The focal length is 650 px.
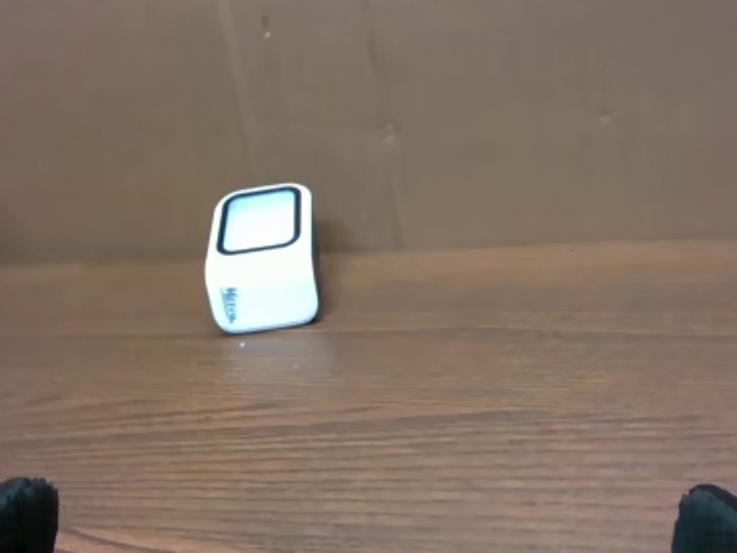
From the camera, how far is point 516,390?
41.8 centimetres

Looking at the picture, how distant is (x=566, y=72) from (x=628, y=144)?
0.082 metres

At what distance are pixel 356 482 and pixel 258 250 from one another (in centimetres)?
23.3

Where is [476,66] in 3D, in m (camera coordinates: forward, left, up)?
(0.562, -0.094, 0.182)

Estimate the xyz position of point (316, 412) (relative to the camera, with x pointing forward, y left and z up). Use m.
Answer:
(0.431, 0.034, -0.090)

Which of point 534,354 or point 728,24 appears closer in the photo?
point 534,354

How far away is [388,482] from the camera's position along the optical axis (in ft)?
1.188

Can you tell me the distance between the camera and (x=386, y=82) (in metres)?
0.589

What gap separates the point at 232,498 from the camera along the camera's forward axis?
0.370 metres

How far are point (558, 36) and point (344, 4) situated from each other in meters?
0.186

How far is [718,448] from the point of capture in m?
0.346

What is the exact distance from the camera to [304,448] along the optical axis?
398 mm

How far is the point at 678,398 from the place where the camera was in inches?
15.25

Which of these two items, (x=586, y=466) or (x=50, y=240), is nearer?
(x=586, y=466)

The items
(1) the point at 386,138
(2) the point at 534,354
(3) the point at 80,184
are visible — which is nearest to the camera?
(2) the point at 534,354

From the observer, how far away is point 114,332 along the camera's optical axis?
0.586m

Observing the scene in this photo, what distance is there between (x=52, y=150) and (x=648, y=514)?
69.5 cm

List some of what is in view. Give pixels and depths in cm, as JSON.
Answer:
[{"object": "plain brown backdrop", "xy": [534, 60], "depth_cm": 54.6}]
